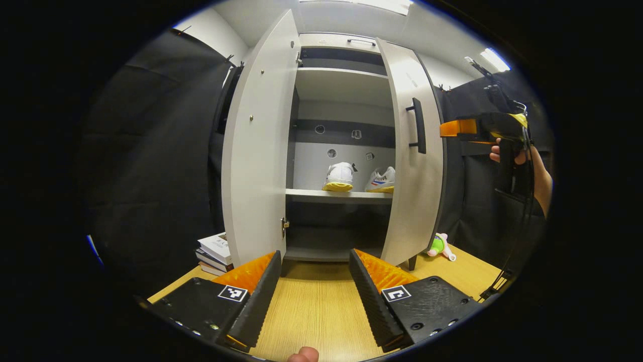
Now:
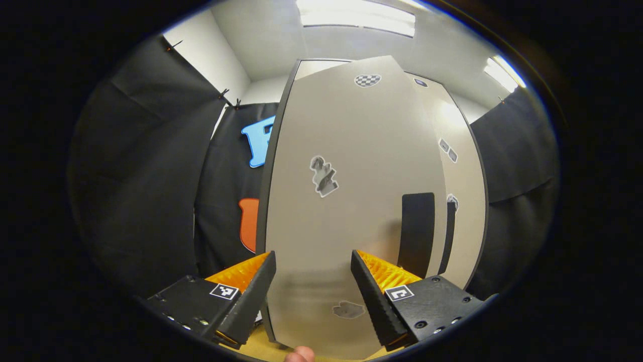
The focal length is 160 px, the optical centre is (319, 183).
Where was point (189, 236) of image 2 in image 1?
[203, 174]
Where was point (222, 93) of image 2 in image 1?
[227, 58]
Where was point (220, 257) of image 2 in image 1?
hidden
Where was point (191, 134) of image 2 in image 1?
[204, 91]
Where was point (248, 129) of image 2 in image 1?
hidden
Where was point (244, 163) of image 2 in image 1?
hidden
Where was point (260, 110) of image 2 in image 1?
hidden
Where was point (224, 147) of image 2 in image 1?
hidden
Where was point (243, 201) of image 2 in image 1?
hidden
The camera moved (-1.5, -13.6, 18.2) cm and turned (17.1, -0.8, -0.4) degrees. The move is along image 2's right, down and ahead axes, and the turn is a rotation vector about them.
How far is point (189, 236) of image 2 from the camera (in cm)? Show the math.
Same point in image 1: (203, 174)
Lens distortion: too large to triangulate
Depth by eye ≈ 54.2 cm
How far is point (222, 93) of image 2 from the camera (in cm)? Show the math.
Same point in image 1: (227, 58)
Lens distortion: too large to triangulate
Depth by eye ≈ 75.1 cm
